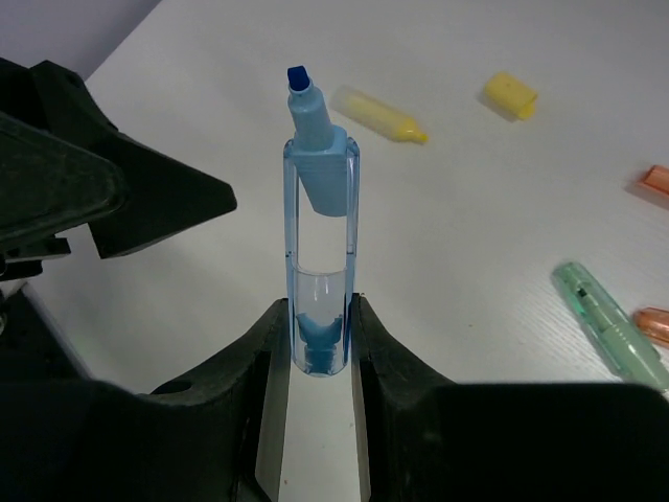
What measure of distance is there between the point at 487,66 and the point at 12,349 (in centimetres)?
52.7

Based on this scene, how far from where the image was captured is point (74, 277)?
42.0 centimetres

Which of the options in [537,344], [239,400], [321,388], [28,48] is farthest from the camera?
[28,48]

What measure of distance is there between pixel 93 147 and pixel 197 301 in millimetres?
206

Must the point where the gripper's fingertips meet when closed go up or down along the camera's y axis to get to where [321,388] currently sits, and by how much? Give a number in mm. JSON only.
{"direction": "down", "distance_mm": 87}

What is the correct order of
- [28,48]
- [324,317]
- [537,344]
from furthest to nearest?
1. [28,48]
2. [537,344]
3. [324,317]

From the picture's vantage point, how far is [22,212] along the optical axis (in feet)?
0.36

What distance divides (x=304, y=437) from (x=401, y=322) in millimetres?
117

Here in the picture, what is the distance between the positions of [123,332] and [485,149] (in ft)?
1.20

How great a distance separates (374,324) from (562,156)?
0.958 ft

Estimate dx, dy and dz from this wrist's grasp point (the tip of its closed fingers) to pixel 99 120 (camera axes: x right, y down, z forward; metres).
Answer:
(-0.110, -0.084, 0.050)

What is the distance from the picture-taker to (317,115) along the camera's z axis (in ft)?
0.42

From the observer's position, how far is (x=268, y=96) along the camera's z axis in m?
0.42

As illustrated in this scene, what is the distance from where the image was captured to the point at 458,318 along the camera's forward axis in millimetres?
315

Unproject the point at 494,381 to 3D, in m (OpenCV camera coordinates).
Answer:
(0.114, 0.092, 0.297)

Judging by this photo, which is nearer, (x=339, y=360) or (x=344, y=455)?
(x=339, y=360)

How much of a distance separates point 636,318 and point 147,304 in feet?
1.31

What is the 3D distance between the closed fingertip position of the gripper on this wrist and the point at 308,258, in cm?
20.8

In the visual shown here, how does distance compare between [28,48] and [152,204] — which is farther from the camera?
[28,48]

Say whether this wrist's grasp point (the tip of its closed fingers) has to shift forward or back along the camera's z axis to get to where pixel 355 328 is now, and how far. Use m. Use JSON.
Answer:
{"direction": "back", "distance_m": 0.035}

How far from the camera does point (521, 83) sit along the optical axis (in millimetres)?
340

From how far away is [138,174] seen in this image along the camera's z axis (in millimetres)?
192

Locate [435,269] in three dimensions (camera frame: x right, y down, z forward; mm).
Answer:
(79, 12, 330)

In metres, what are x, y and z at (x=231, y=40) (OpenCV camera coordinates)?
(-0.117, -0.238, 0.457)

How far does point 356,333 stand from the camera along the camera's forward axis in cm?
10.9

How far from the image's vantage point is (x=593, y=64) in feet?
1.13
